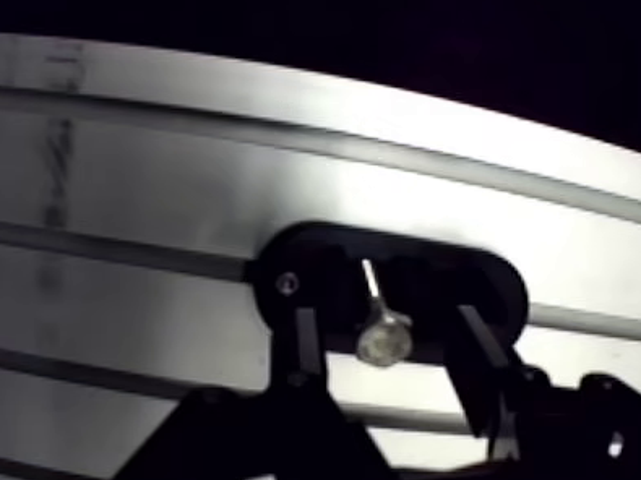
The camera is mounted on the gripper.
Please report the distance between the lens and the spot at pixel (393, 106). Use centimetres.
about 21.9 cm
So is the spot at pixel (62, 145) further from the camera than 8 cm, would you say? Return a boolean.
true
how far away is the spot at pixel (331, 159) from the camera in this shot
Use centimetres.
about 22.0 cm
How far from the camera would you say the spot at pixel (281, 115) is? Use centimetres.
about 21.5 cm
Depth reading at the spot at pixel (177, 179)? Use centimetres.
about 21.4 cm
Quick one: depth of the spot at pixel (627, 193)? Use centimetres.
about 23.7 cm
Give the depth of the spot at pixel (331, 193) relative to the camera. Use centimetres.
about 22.1 cm
